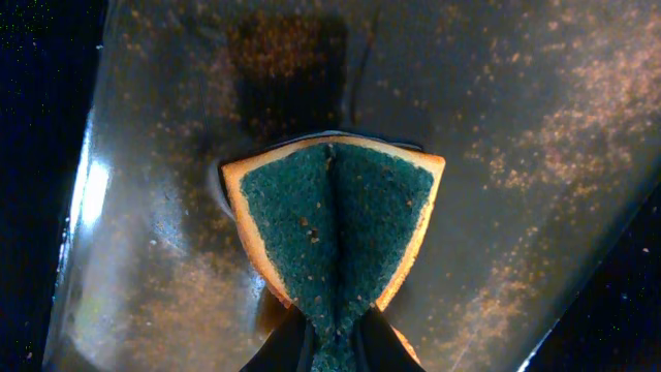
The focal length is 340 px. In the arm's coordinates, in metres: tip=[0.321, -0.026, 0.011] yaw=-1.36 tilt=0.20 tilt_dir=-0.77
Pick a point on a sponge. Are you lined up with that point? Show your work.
Sponge: pixel (332, 195)
Going straight down, the gripper lands at: (330, 305)
Gap right in the image ≈ 0.001 m
Gap up in the image ≈ 0.034 m
Image right, in the arm's axes = (cos(yaw), sin(yaw)) = (cos(-1.36), sin(-1.36)) = (0.209, -0.978)
Image up, in the arm's axes = (-sin(yaw), cos(yaw)) = (0.978, 0.209)
Move = gap right * image right + gap up * image up = 0.001 * (0.209, -0.978) + 0.034 * (0.978, 0.209) = (0.033, 0.006) m
Goal = tip + move = (0.321, -0.026) + (0.033, 0.006) = (0.354, -0.020) m
Distance to move = sqrt(0.033^2 + 0.006^2) = 0.034 m
Lined up (within 0.02 m)? 0.034 >= 0.02, so no
